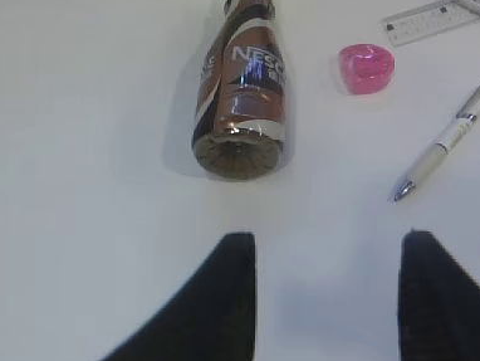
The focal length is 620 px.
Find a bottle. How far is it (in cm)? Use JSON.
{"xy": [239, 131], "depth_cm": 37.1}
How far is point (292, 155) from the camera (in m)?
0.43
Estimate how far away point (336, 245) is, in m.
0.40
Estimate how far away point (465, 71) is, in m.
0.49
